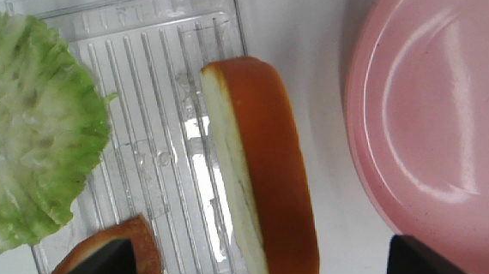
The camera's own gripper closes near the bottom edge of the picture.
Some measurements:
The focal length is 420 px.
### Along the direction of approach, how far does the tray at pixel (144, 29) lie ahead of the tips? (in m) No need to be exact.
~0.17 metres

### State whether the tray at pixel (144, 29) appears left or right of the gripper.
left

